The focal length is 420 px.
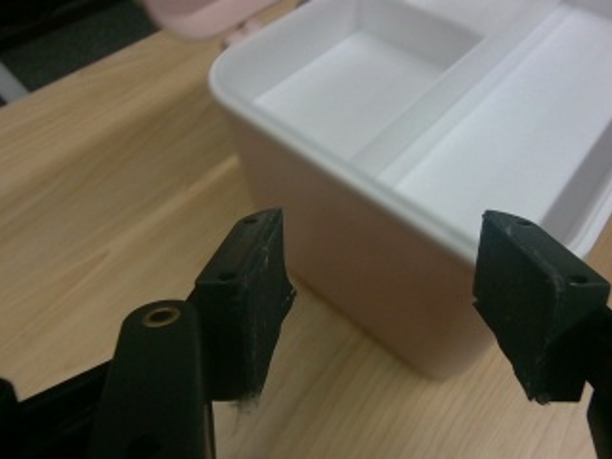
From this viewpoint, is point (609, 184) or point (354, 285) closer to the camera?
point (609, 184)

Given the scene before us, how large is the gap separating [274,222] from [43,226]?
0.272m

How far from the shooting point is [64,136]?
357 millimetres

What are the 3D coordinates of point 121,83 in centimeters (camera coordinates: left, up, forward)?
(16.6, 13.3, 39.3)

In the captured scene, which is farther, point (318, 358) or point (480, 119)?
point (318, 358)

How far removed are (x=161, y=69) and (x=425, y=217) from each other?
356 millimetres

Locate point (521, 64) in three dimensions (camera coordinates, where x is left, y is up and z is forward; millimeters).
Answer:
(-112, 86, 205)

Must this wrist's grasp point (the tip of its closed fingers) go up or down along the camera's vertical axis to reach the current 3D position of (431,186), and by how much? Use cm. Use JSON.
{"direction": "up", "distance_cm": 2.6}

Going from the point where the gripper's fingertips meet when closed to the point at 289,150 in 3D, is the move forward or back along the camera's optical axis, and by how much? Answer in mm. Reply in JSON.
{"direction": "forward", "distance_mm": 39}

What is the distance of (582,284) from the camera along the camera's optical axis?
0.066m

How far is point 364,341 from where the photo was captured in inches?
9.37

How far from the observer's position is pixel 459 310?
0.146 metres

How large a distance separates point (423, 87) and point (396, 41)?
0.035m

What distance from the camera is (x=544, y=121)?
182 millimetres

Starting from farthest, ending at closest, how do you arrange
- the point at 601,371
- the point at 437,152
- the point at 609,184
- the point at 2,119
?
the point at 2,119 > the point at 437,152 > the point at 609,184 > the point at 601,371

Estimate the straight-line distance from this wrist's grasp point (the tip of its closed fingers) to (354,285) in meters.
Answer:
0.091

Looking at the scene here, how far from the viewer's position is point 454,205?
0.538 ft

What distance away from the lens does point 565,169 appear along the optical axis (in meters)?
0.166

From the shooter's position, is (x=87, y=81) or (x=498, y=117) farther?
(x=87, y=81)

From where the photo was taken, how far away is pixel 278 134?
0.500 feet

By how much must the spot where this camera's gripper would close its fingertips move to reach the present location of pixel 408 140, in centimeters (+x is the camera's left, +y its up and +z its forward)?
(-2.4, 4.6, 6.4)

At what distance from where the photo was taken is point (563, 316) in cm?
6.7

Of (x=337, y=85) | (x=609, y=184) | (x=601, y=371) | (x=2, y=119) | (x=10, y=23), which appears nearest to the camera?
(x=601, y=371)

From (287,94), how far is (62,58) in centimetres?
162.0

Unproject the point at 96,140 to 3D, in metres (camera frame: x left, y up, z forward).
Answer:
(0.168, 0.072, 0.352)

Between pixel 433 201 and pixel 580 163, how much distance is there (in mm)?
67

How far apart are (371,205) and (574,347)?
0.078m
